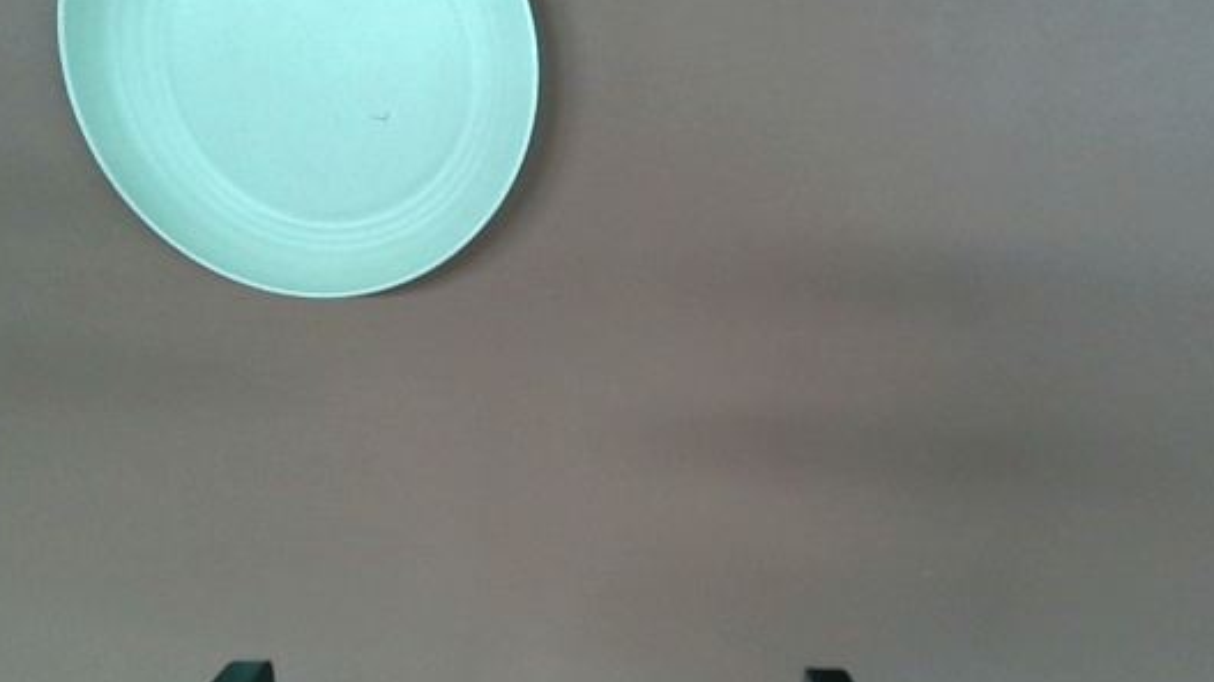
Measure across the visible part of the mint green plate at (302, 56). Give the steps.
Real size ~ 22.4 cm
Edge pixels: (61, 50), (535, 50)
Apparent size = 535 - 61 = 474 px
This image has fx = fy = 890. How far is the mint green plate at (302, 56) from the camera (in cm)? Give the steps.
Depth = focal length * real size / apparent size = 890 * 22.4 / 474 = 42.1 cm
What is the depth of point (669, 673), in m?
0.566
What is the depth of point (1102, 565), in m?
0.539
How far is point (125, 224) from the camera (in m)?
0.470
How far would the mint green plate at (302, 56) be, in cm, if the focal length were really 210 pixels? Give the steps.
Depth = focal length * real size / apparent size = 210 * 22.4 / 474 = 9.9 cm
